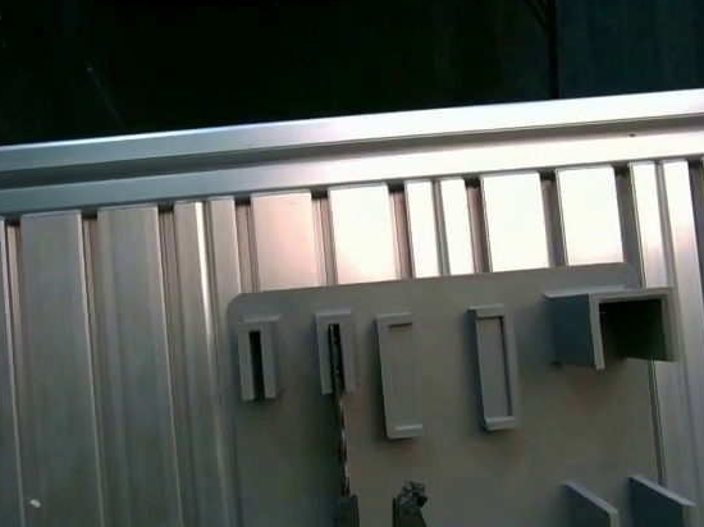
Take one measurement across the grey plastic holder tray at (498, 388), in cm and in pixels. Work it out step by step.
Physical span ≈ 20.8 cm
Edges: (238, 456), (651, 423)
Span in the image = √((651 − 238)² + (456 − 423)²) = 414 px
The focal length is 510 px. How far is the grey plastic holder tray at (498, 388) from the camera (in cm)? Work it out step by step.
Depth = focal length × physical span / span in the image = 510 × 20.8 / 414 = 25.6 cm
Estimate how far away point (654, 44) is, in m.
1.119
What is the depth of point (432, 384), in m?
0.251
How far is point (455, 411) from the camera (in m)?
0.251
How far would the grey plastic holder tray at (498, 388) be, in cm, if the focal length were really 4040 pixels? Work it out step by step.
Depth = focal length × physical span / span in the image = 4040 × 20.8 / 414 = 203.0 cm
